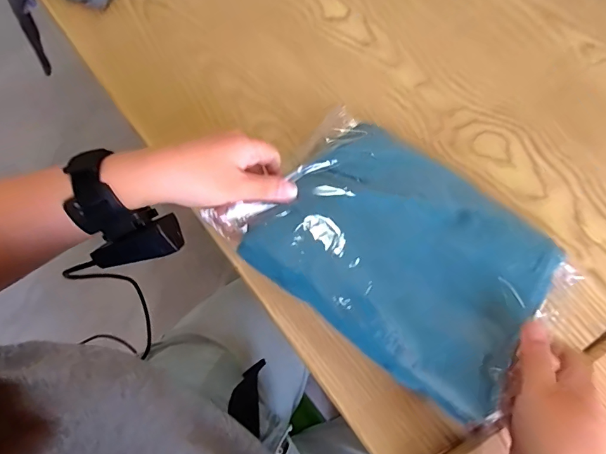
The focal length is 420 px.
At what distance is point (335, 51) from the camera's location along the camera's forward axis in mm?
474

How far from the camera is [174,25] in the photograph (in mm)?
484

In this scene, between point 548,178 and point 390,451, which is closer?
point 390,451

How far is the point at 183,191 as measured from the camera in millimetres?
319

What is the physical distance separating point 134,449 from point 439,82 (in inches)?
17.34

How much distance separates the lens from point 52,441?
188 millimetres

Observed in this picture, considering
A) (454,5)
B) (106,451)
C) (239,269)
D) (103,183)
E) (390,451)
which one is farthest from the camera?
(454,5)

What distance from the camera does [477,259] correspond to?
1.134 ft

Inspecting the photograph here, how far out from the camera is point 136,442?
21.0 centimetres

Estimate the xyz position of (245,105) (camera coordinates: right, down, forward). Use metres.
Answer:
(-0.062, -0.131, 0.451)

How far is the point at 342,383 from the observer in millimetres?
364

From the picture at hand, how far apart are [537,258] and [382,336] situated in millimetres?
159

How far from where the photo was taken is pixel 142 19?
48.8 centimetres

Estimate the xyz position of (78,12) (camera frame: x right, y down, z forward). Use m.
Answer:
(-0.261, -0.250, 0.489)

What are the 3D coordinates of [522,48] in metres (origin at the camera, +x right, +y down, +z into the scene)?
(0.256, -0.208, 0.488)

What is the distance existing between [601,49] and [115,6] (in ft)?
1.864

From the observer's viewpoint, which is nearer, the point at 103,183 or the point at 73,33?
the point at 103,183

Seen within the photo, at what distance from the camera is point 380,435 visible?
0.345 m

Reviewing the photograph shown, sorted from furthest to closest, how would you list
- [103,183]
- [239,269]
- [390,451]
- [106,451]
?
1. [239,269]
2. [390,451]
3. [103,183]
4. [106,451]

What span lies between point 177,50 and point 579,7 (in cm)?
47.8

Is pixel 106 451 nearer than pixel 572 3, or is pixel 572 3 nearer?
pixel 106 451

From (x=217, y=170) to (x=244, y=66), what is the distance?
0.196 m

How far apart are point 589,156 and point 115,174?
0.450 metres
